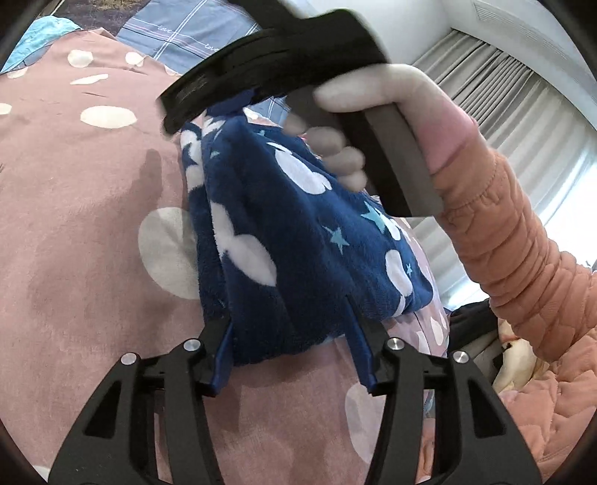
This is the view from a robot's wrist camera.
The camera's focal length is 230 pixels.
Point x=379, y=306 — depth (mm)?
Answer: roughly 190mm
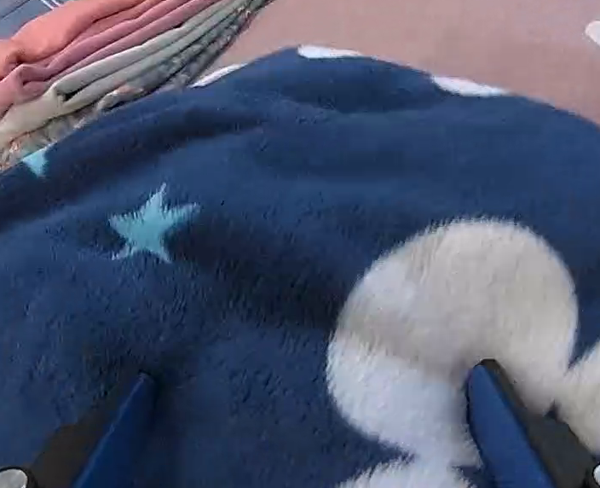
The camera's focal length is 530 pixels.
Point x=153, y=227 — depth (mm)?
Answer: roughly 129mm
